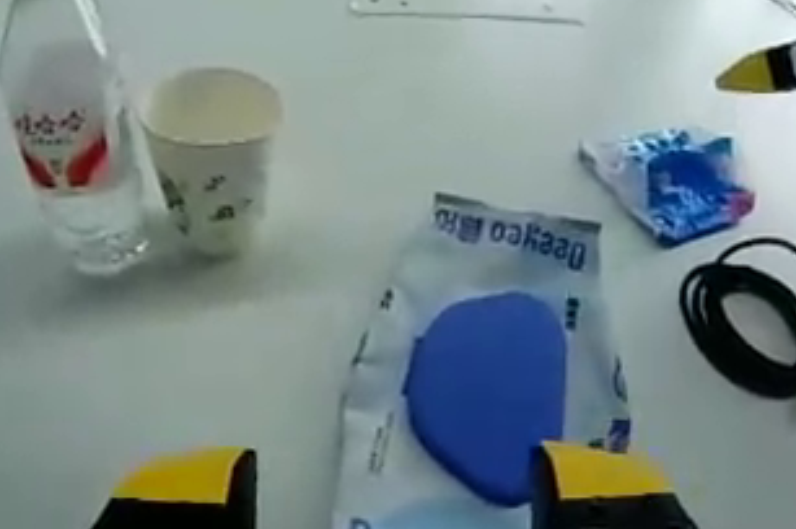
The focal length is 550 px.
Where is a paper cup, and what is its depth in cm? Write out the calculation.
Location: (208, 120)
Edge pixels: (189, 241), (221, 67)
Size in pixels = √((221 - 189)² + (241 - 67)²) = 177 px
Actual size ≈ 9.1 cm
Depth = focal length · actual size / size in pixels = 550 · 9.1 / 177 = 28.3 cm
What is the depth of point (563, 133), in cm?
42.6
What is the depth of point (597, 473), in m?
0.10
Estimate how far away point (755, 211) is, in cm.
39.1
